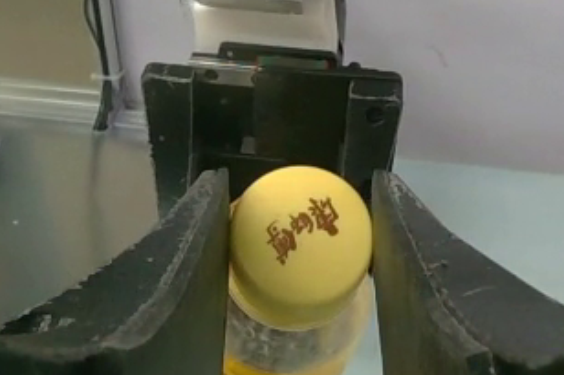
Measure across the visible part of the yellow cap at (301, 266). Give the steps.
Real span ≈ 3.1 cm
Endpoints: (301, 167), (301, 328)
Span in the image = 328 - 167 = 161 px
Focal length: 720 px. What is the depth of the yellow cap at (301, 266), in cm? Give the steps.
Distance = focal length * real span / span in the image = 720 * 3.1 / 161 = 13.9 cm
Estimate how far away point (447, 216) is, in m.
0.805
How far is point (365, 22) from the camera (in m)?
0.867
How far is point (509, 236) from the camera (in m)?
0.777
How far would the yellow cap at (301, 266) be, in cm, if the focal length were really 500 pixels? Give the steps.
Distance = focal length * real span / span in the image = 500 * 3.1 / 161 = 9.6 cm
